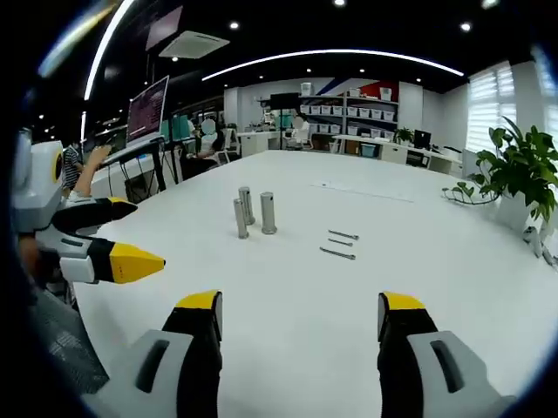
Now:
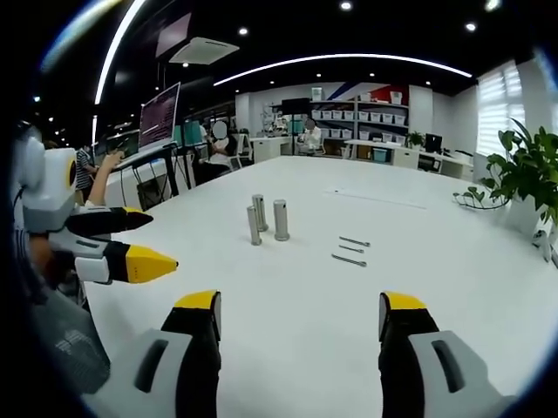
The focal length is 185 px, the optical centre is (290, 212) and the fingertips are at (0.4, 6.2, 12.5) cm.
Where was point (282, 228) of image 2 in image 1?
[270, 221]
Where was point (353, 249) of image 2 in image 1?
[342, 242]
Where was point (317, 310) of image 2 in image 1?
[307, 304]
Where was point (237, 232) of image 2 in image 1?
[224, 227]
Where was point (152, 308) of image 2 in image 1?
[140, 308]
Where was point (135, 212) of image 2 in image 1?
[120, 201]
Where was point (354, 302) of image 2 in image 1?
[345, 296]
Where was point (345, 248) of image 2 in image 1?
[335, 241]
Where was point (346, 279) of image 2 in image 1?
[336, 272]
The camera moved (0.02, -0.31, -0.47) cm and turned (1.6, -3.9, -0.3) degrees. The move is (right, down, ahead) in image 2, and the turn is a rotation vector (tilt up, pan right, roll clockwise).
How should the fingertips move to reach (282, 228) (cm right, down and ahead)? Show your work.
Match in image 1: (270, 221)
Lens distortion: small
Corrected for the turn = (270, 221) rotated by (-1.6, 3.9, 0.3) degrees = (283, 226)
Parallax in y = 226 − 228 = -2 px, too small to triangulate
Depth by eye ≈ 29.3 cm
Right of the camera = (x − centre x) × depth / focal length = (282 − 290) × 29.3 / 185 = -1.3 cm
Down from the camera = (y − centre y) × depth / focal length = (228 − 212) × 29.3 / 185 = 2.5 cm
Offset = (right, down, depth) − fingertips = (-1.3, 2.5, 29.3) − (0.4, 6.2, 12.5) = (-1.7, -3.7, 16.8) cm
Between the fingers? no
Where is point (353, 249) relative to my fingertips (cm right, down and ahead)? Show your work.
Match in image 1: (342, 242)
Lens distortion: small
Corrected for the turn = (342, 242) rotated by (-1.6, 3.9, 0.3) degrees = (356, 248)
Parallax in x = 356 − 353 = 3 px, too small to triangulate
Depth by eye ≈ 26.6 cm
Right of the camera ≈ 9.6 cm
Down from the camera ≈ 5.6 cm
Offset = (right, down, depth) − fingertips = (9.6, 5.6, 26.6) − (0.4, 6.2, 12.5) = (9.2, -0.6, 14.1) cm
Between the fingers? no
